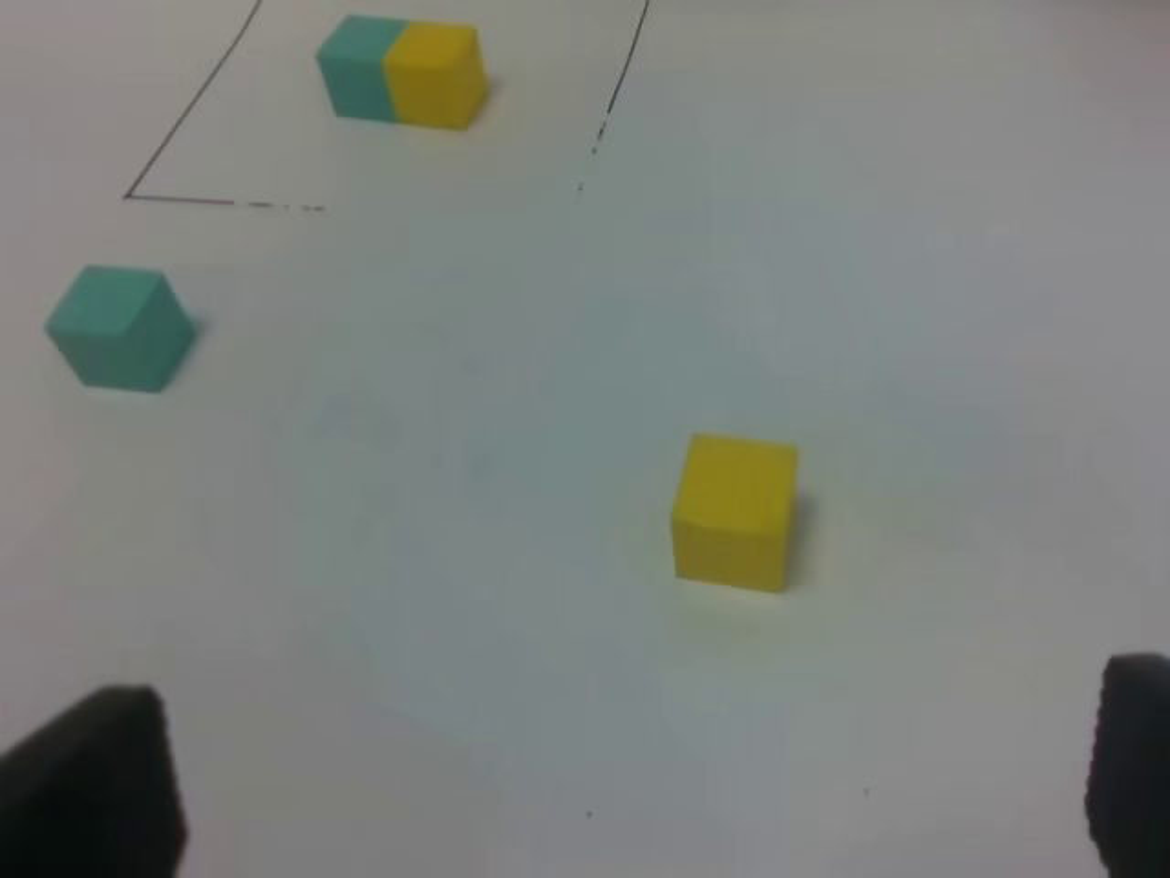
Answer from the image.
What gripper opening do I need for the loose yellow cube near (733, 511) in millimeters? Number only.
41

Depth estimate for the loose yellow cube near (733, 511), please. In millimeters, please. Number only.
385

How far off is the loose teal cube near (119, 328) from whoever took this picture in millimeters? Number only.
472

